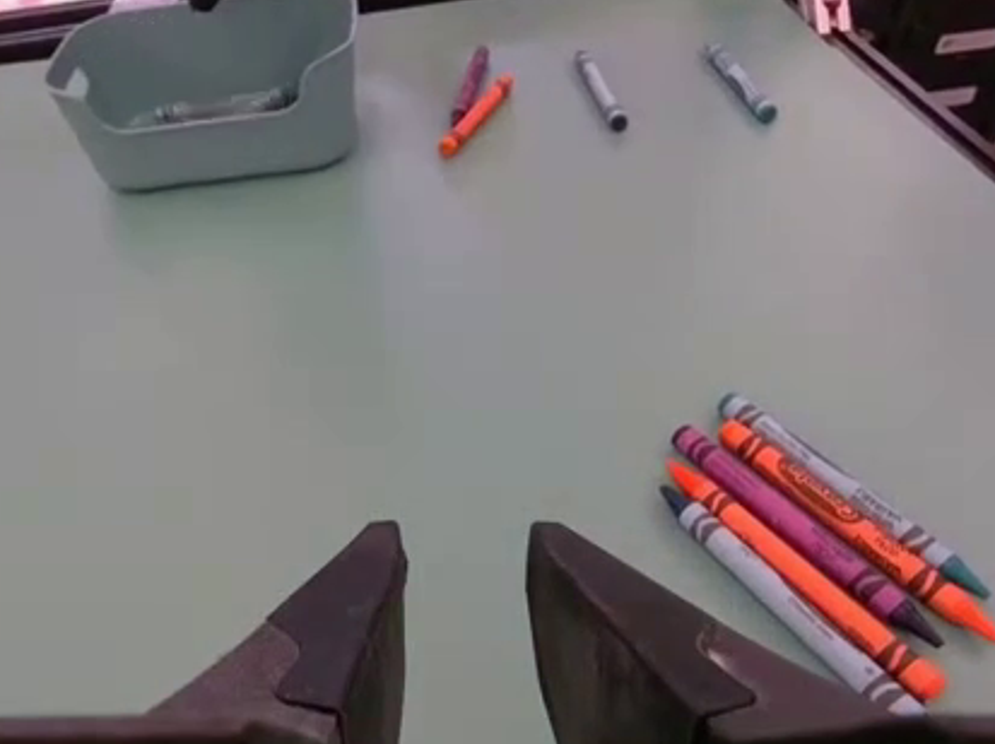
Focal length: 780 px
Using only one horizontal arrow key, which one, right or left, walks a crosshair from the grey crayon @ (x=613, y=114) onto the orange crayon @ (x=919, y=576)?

Right.

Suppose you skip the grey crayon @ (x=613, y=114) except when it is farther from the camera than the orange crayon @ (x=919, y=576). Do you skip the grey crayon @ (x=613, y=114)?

No.

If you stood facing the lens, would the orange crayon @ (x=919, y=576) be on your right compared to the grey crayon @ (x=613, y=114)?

No.

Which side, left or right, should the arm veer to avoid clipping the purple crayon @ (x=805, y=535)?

Left.

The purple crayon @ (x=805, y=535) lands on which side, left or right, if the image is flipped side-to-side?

Left.

